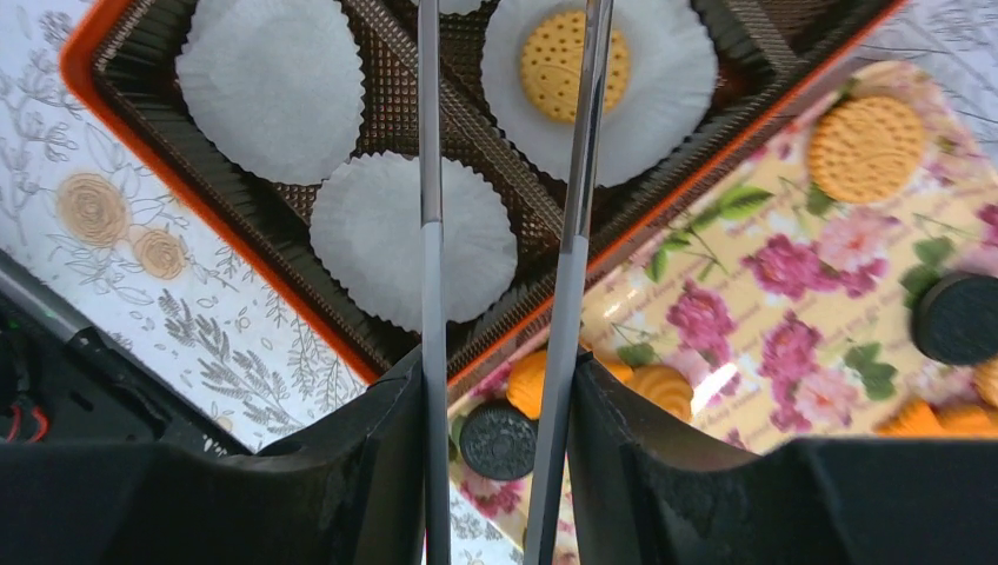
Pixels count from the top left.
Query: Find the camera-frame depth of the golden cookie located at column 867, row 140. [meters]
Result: 0.23 m
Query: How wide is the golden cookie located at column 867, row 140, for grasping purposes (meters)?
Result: 0.05 m
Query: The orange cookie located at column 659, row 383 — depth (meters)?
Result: 0.26 m
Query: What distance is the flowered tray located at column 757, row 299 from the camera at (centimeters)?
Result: 26 cm
